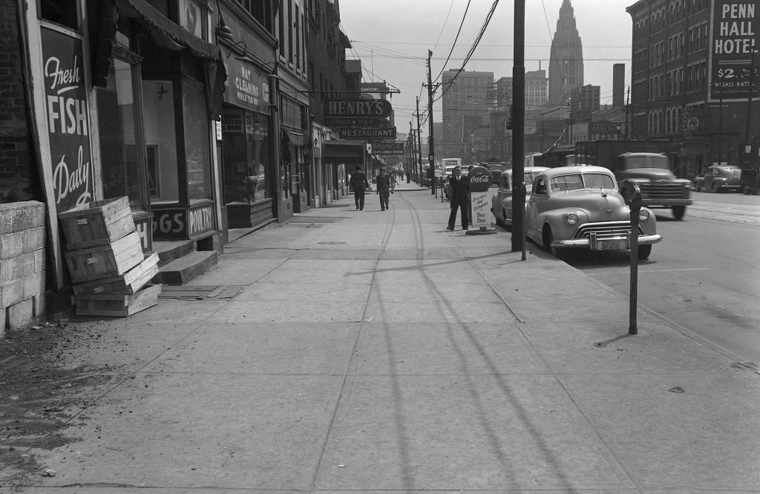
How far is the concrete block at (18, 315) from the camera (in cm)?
662.3
